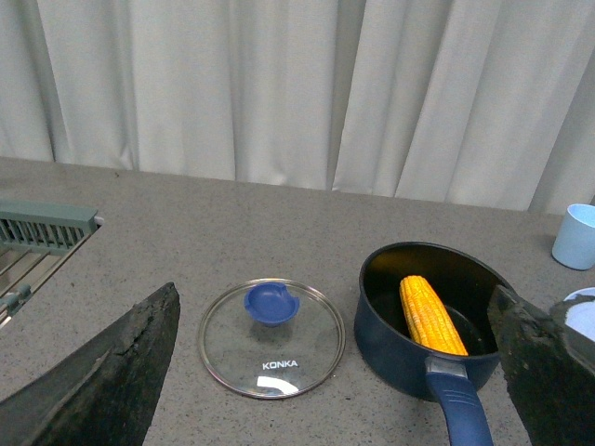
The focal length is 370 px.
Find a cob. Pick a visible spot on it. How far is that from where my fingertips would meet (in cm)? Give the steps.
Where the fingertips would meet: pixel (334, 296), depth ≈ 10.2 cm
Cob: pixel (432, 330), depth ≈ 37.4 cm
Ahead = object depth - fingertip depth = 37.4 - 10.2 = 27.2 cm
Right of the fingertips ≈ 12.7 cm
Down from the fingertips ≈ 8.4 cm
Total distance = sqrt(ahead^2 + right^2 + down^2) = sqrt(27.2^2 + 12.7^2 + 8.4^2) = 31.2 cm
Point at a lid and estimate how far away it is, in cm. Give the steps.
Location: (271, 336)
Edge pixels: (198, 338), (344, 338)
Size in pixels = 344 - 198 = 146 px
Real size ≈ 16.5 cm
Distance from the camera = focal length * real size / size in pixels = 370 * 16.5 / 146 = 41.8 cm
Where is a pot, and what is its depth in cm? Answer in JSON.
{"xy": [429, 373], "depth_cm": 31.5}
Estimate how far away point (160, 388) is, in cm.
8.8
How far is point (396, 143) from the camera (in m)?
0.682
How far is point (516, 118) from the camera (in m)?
0.627
